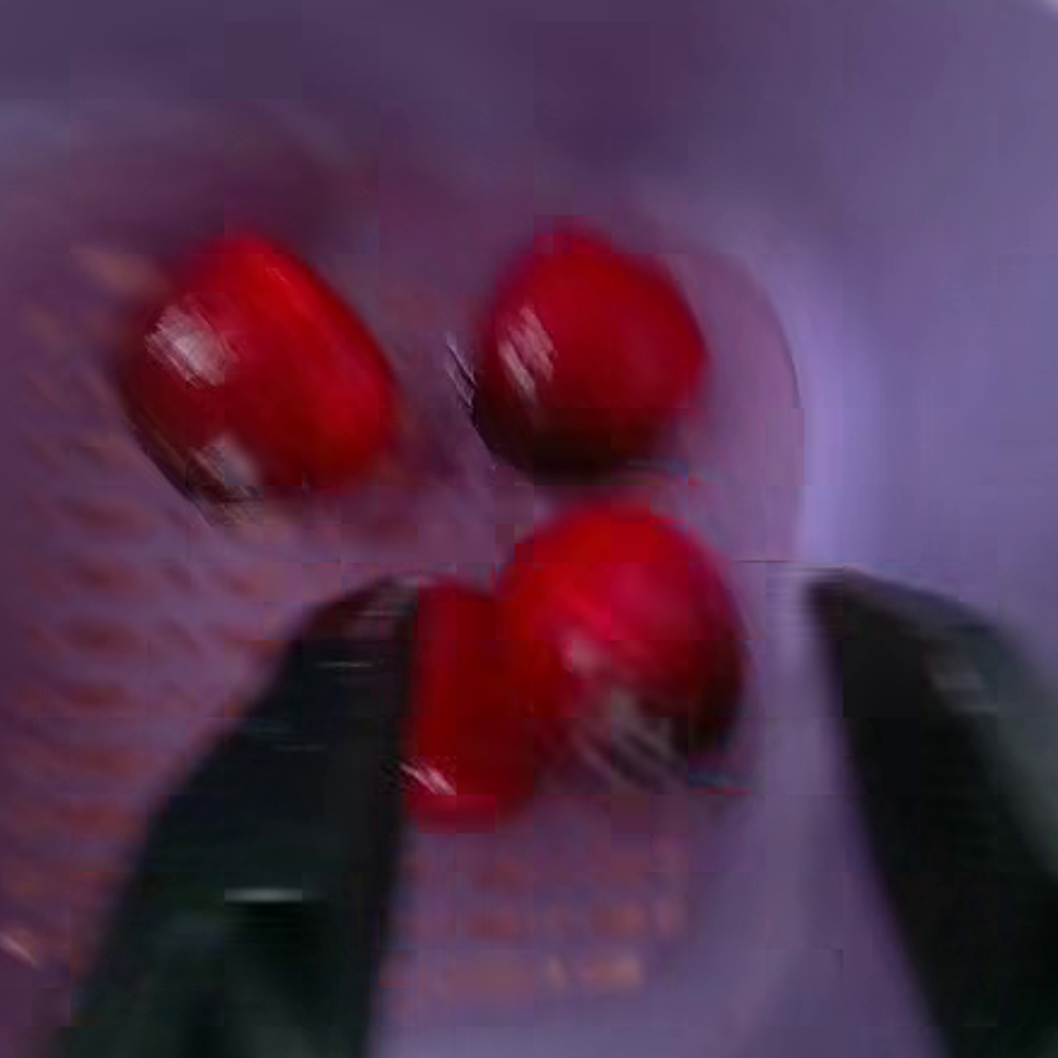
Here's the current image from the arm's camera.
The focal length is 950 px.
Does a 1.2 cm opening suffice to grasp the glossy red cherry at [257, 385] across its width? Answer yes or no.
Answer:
No.
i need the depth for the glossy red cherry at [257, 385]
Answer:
Around 105 mm.
